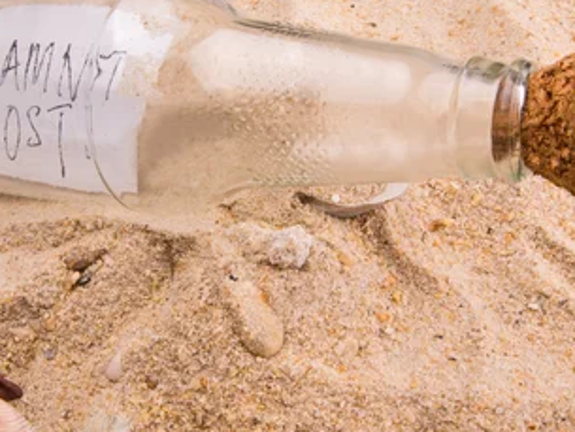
### What is the distance between the camera and the cork stopper at (570, 123), in millimeters?
About 356 millimeters

### What's the distance from my viewpoint to the handwritten note inside bottle at (40, 99), in millimeters?
About 425 millimeters

### depth from camera for the spot at (296, 59)
Answer in millimeters.
About 403 millimeters

### How far is the cork stopper at (570, 123) to the handwritten note inside bottle at (40, 99), in millimeters?
About 161 millimeters

### Camera distance of the clear glass bottle at (149, 97), in millimeters?
About 409 millimeters

### Are the camera and the spot at (542, 134) separated by more than 800 millimeters? Answer yes or no.
No

### Kindly provide the distance between the spot at (542, 134) and the clear glass bottle at (149, 97). Answer in millimeters.
About 115 millimeters

